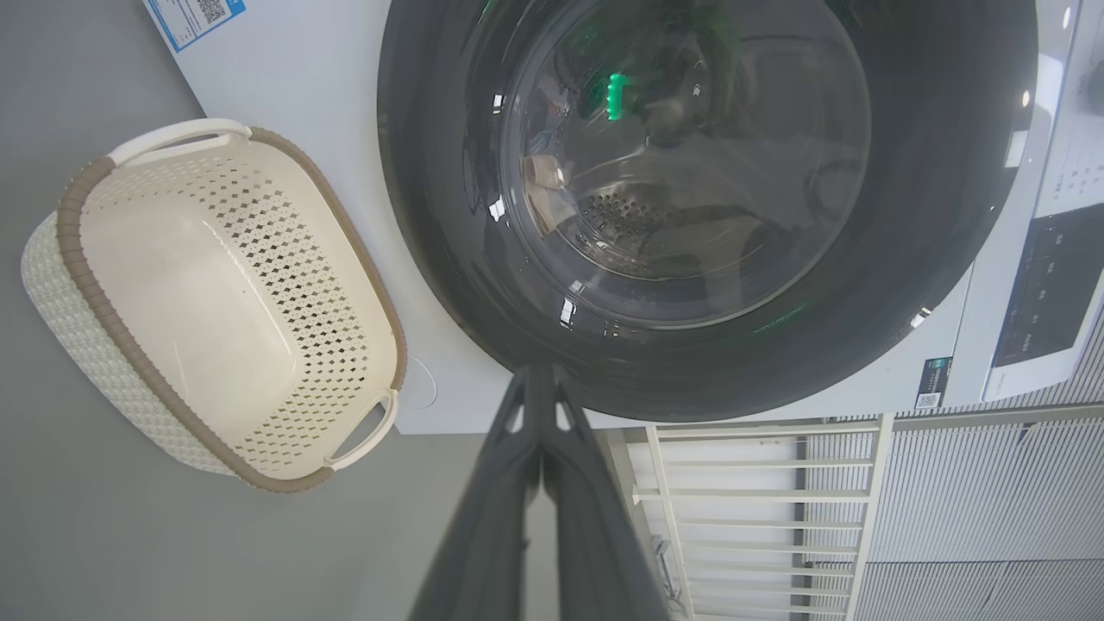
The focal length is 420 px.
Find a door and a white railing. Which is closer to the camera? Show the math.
Door: at (430, 216), depth ~ 37.4 cm
White railing: at (759, 499), depth ~ 157.1 cm
Compare the depths: 37.4 < 157.1
Closer to the camera: door
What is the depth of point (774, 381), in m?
0.374
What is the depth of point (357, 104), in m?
0.378
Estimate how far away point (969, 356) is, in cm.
36.5
